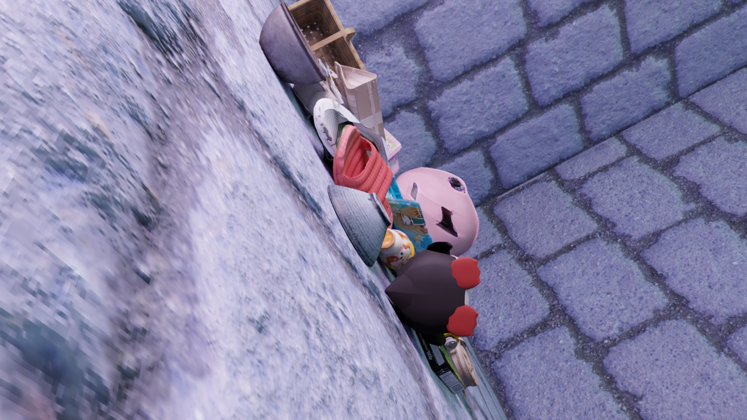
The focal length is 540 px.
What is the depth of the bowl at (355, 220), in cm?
79.2
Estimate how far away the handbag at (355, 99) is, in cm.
109.5
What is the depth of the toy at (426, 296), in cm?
87.6
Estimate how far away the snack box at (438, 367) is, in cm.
94.0
